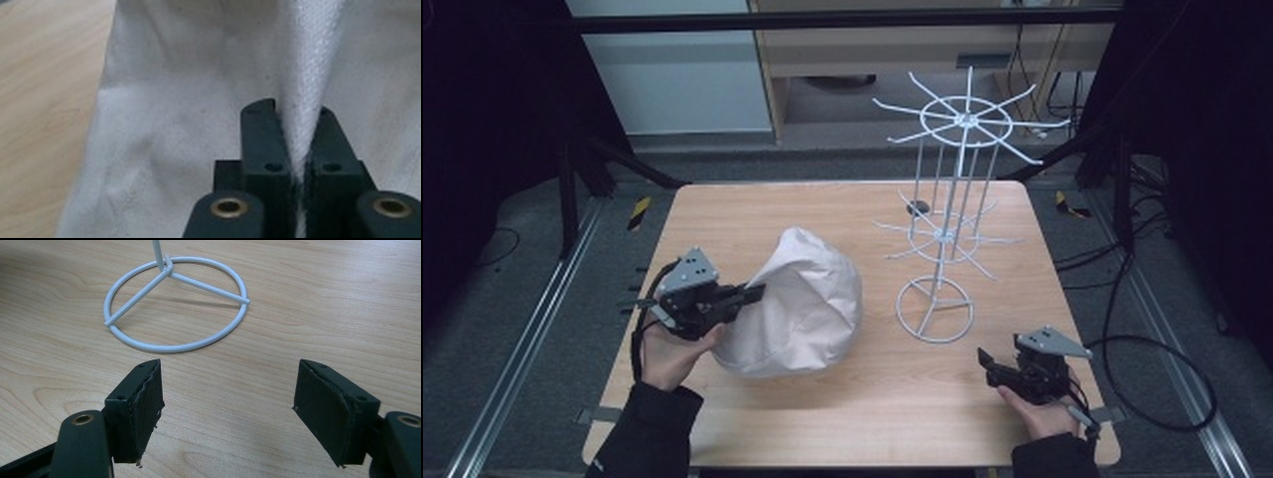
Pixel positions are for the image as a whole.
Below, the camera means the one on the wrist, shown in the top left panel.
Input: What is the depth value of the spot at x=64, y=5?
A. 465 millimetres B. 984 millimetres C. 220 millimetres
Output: A
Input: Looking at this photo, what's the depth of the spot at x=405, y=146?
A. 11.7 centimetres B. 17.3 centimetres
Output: B
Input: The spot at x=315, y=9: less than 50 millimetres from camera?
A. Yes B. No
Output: B
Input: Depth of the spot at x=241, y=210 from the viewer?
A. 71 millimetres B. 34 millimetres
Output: A
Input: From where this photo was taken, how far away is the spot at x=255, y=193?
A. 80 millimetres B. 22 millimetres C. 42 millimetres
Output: A
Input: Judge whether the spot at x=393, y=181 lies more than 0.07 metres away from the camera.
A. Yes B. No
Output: A
